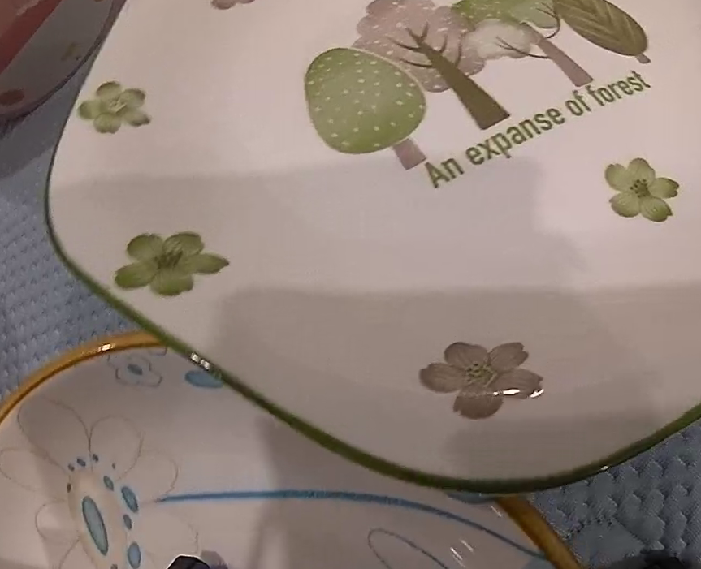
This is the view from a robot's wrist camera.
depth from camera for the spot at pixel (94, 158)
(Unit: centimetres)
Roughly 12.3cm.
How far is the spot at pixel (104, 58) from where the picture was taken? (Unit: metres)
That's 0.129m.
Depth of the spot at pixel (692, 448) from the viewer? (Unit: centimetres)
It's about 8.9cm away.
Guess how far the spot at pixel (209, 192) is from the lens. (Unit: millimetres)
Somewhere near 126mm.
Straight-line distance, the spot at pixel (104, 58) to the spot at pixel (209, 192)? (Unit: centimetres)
roughly 6.1cm
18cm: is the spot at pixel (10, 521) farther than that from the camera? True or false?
False.
